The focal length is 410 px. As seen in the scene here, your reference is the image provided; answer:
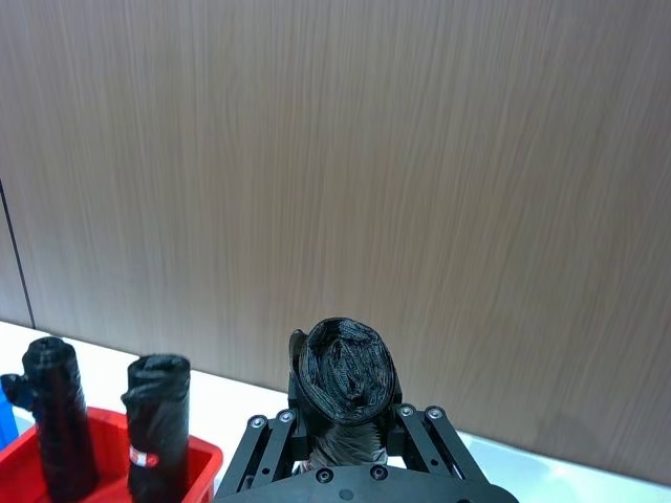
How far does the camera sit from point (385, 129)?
0.392 meters

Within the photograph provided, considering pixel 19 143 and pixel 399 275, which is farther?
pixel 19 143

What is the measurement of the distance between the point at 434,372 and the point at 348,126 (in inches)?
11.46

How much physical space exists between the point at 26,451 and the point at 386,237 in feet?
1.258

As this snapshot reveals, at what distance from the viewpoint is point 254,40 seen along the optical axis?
1.288 ft

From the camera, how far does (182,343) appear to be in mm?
559

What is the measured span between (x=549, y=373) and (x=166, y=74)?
1.690 ft

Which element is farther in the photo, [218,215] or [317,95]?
[218,215]

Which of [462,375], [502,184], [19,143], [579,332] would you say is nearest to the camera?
[502,184]

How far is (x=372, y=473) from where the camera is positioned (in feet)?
0.330

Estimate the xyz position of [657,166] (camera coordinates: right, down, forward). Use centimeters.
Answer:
(27.4, -7.3, 34.6)

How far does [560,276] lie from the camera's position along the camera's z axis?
400mm

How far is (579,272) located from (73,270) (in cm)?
61.4

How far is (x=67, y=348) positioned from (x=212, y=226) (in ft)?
0.637

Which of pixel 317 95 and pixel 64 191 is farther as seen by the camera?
pixel 64 191

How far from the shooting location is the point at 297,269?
0.473 metres

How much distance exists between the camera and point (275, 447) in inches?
4.86

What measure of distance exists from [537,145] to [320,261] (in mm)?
242

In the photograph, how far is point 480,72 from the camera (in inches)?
13.94

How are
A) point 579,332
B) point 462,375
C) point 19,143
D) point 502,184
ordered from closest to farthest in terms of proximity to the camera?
point 502,184, point 579,332, point 462,375, point 19,143

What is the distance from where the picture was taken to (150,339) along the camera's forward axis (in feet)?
1.872

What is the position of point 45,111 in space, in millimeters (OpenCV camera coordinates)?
(-338, -165, 480)

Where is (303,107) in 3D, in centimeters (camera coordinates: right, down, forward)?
(-2.9, -14.2, 40.4)
